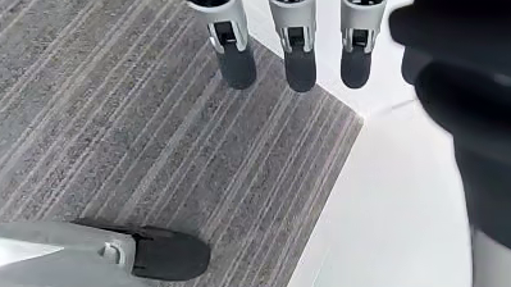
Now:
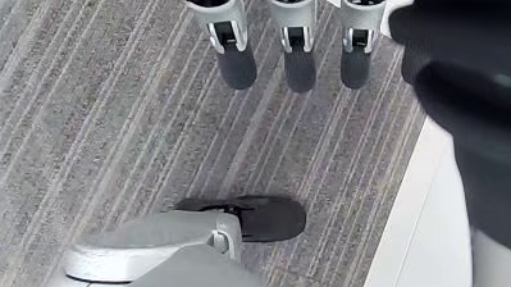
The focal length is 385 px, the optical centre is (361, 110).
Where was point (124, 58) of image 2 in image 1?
[38, 66]
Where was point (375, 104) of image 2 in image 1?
[298, 142]
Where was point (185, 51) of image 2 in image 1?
[105, 68]
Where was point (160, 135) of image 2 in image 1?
[62, 148]
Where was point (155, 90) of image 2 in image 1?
[65, 102]
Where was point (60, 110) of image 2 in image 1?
out of view
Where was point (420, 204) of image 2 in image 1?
[332, 239]
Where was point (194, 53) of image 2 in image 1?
[115, 70]
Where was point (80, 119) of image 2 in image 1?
out of view
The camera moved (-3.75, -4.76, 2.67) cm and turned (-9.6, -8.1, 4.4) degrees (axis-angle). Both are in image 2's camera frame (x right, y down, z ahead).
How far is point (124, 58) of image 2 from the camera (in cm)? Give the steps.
Same point in image 1: (38, 66)
Lens distortion: small
Without the rotation = (38, 66) rotated by (9.6, 8.1, -4.4) degrees = (110, 28)
Parallax in y = 28 − 58 = -30 px
Pixels from centre = 28 − 110 = -82 px
Depth = (focal length × move down − pixels from centre × move ahead) ÷ parallax = (385 × (-4.76) − (-82) × 2.67) ÷ (-30) = (-1832.6 − (-218.94)) ÷ (-30) = -1613.66 ÷ (-30) = 53.8 cm
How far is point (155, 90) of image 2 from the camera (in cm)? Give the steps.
Same point in image 1: (65, 102)
Lens distortion: small
Without the rotation = (65, 102) rotated by (9.6, 8.1, -4.4) degrees = (139, 59)
Parallax in y = 59 − 90 = -31 px
Pixels from centre = 59 − 110 = -51 px
Depth = (focal length × move down − pixels from centre × move ahead) ÷ parallax = (385 × (-4.76) − (-51) × 2.67) ÷ (-31) = (-1832.6 − (-136.17)) ÷ (-31) = -1696.43 ÷ (-31) = 54.7 cm
